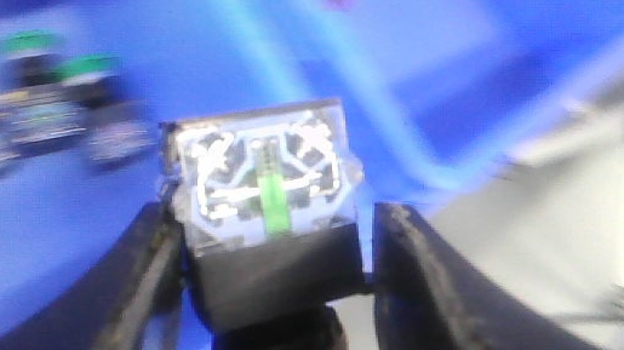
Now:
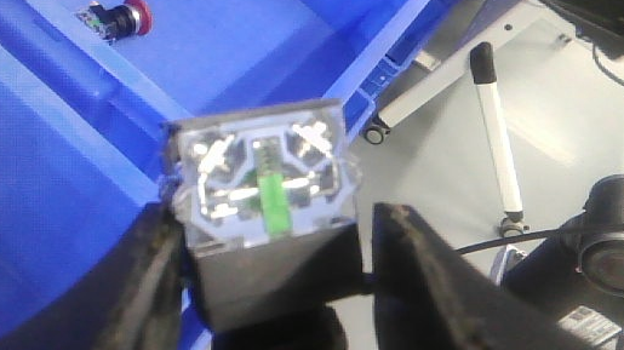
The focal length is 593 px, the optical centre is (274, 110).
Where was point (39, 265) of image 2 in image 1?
hidden
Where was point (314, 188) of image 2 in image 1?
moved
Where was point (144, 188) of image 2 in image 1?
hidden
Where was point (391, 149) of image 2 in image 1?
[523, 191]
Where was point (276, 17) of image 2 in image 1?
[467, 25]
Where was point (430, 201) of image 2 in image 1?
[551, 257]
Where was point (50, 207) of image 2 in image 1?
hidden
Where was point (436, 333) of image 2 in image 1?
on the gripper
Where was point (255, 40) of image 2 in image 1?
[441, 43]
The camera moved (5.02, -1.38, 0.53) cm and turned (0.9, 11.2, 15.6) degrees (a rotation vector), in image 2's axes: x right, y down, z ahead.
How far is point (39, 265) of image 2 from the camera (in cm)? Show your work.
In image 1: hidden, so can't triangulate
Depth ~ 37.9 cm
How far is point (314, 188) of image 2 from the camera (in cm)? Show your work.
In image 1: it moved, so can't triangulate
Depth ~ 11.1 cm
